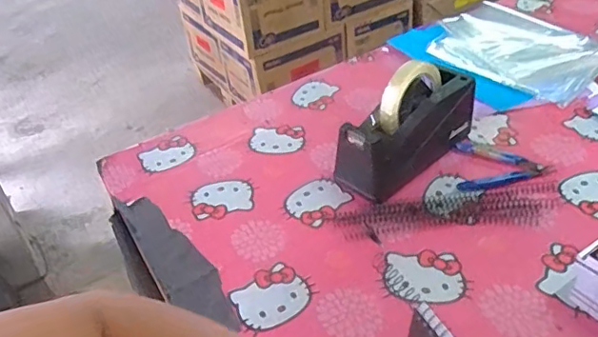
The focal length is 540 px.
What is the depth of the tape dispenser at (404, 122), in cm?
68.0
